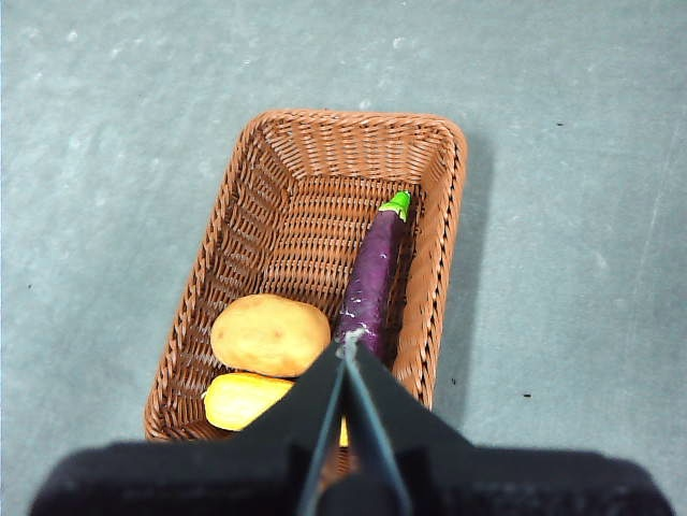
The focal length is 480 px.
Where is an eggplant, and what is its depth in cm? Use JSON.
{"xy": [373, 274], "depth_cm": 35.7}
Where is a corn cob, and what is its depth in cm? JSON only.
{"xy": [242, 399], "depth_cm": 33.4}
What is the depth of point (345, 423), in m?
0.12
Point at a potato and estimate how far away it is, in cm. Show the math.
Pixel: (269, 334)
Opposite edges: (262, 373), (279, 296)
Size in pixels = √((279 - 262)² + (373 - 296)²) = 79 px
Actual size ≈ 5.4 cm
Distance from the camera = focal length × actual size / size in pixels = 480 × 5.4 / 79 = 32.8 cm
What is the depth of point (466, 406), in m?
0.36
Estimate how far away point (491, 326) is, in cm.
37.8
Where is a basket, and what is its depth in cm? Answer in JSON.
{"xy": [435, 226], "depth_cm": 35.9}
